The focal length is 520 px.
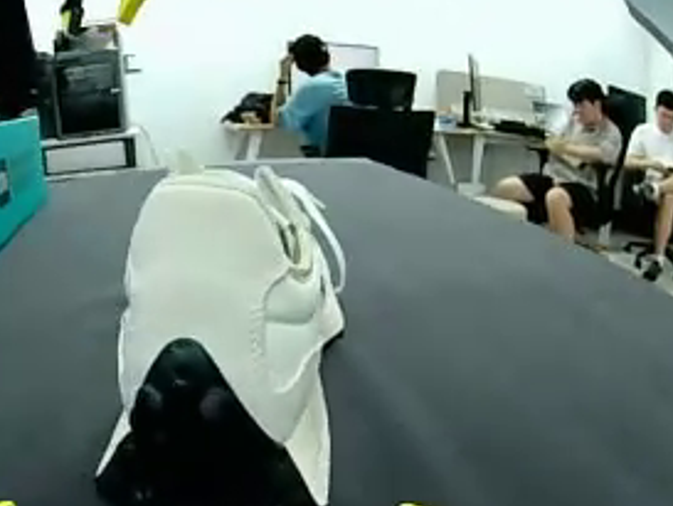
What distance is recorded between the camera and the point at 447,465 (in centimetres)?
21.2

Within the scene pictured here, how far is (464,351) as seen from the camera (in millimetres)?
315

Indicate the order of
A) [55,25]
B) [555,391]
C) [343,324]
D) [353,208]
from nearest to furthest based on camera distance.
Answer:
[555,391]
[343,324]
[353,208]
[55,25]

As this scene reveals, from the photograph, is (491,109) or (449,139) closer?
(449,139)

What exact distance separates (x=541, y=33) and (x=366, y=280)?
4.107 m

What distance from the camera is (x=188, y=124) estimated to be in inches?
120.26

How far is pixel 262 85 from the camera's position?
10.331 ft

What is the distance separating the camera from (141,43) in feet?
9.284

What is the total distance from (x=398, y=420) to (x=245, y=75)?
3.143 m

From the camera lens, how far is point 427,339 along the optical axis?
328 mm

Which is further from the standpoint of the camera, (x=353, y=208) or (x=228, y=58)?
(x=228, y=58)

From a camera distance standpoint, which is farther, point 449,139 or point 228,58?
point 449,139

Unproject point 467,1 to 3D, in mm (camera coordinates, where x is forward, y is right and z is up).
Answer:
(3459, 1047, 1839)

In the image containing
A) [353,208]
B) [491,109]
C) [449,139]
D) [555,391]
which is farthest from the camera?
[491,109]

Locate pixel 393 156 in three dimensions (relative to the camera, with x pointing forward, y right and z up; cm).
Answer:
(217.7, 24.8, 40.4)

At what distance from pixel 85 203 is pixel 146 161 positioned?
250.4 centimetres

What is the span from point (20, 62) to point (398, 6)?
7.977 ft

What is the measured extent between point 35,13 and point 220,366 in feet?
11.032

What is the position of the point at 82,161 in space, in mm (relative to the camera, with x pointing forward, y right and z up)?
(2937, -1544, 606)

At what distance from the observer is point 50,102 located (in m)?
2.419

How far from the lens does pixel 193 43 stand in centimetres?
293.9

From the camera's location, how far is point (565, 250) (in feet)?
1.827

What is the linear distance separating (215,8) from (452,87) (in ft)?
5.469
